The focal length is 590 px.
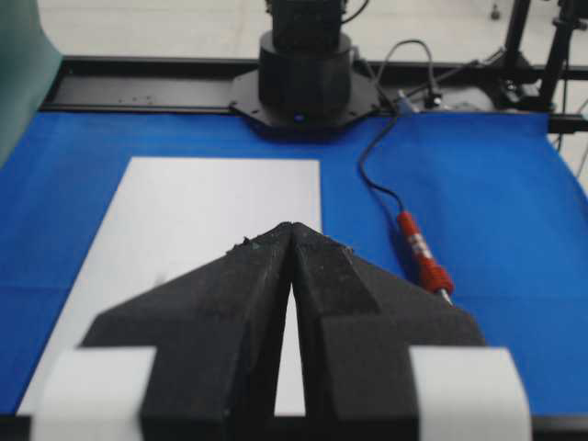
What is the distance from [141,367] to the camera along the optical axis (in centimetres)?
6.8

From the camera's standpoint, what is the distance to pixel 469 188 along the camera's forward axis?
1.980 feet

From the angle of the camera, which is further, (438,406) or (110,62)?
(110,62)

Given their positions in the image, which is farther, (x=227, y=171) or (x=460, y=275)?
(x=227, y=171)

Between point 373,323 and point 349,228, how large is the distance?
47.5 centimetres

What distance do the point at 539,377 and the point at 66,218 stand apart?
43.0 centimetres

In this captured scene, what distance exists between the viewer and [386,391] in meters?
0.07

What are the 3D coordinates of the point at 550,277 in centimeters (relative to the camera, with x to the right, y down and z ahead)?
(22.4, 5.1, 48.8)

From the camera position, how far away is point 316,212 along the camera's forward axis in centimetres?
56.5

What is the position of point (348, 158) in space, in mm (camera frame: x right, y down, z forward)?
(73, -65, 657)

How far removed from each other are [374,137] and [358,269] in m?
0.60

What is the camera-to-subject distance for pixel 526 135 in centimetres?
70.5

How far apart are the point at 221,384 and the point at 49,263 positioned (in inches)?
18.94

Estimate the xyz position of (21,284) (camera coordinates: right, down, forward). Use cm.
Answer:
(-21.6, 5.6, 48.1)

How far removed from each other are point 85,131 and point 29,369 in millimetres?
373

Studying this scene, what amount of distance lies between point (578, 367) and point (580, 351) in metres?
0.02

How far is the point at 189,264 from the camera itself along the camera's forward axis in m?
0.50

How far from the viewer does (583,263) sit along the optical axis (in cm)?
50.5

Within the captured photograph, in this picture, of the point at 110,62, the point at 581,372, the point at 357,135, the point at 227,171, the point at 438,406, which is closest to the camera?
the point at 438,406

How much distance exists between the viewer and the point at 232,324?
7.3 centimetres

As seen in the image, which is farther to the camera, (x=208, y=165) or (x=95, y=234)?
(x=208, y=165)

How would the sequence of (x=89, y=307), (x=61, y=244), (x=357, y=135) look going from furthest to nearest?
1. (x=357, y=135)
2. (x=61, y=244)
3. (x=89, y=307)

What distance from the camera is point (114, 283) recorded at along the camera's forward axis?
479 mm
